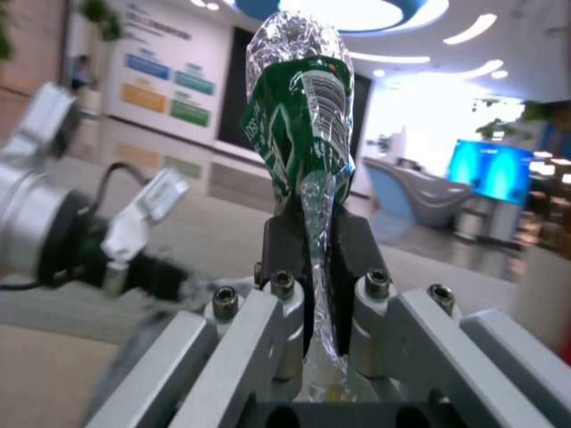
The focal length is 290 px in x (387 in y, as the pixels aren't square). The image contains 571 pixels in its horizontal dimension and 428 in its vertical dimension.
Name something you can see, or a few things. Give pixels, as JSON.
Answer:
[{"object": "bottle", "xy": [303, 119]}]

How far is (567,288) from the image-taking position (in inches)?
51.14

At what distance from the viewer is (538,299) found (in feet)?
4.547
